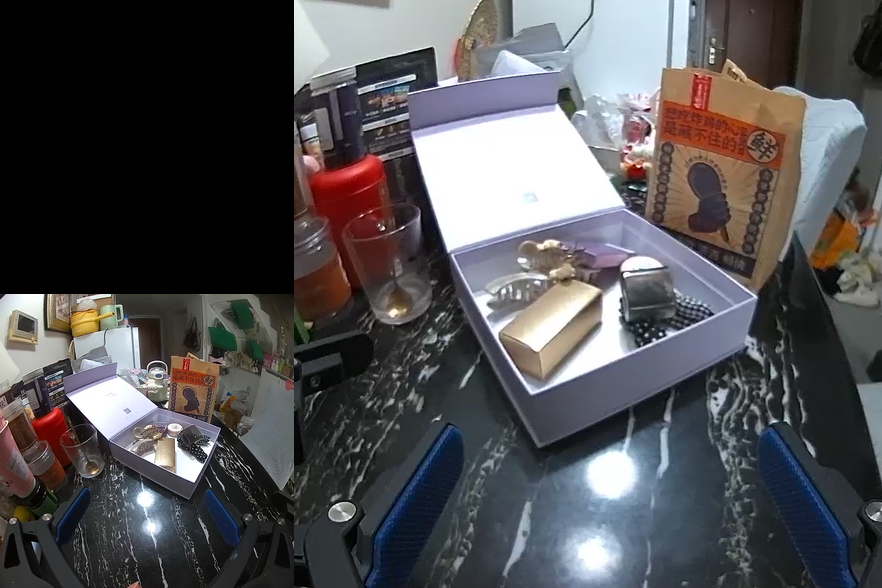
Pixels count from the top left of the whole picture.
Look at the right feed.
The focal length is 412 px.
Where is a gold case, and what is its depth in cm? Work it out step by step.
Location: (553, 331)
Edges: (533, 303), (577, 347)
Apparent size = sqrt((577 - 533)^2 + (347 - 303)^2) = 62 px
Physical size: about 5.6 cm
Depth = focal length * physical size / apparent size = 412 * 5.6 / 62 = 37.2 cm
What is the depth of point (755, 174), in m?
0.380
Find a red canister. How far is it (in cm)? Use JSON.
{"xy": [349, 201], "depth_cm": 38.5}
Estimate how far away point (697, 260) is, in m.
0.413
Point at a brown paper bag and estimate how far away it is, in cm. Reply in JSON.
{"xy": [720, 174], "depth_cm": 40.5}
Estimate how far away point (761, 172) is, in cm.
37.5
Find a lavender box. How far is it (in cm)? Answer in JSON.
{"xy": [553, 415], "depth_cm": 28.3}
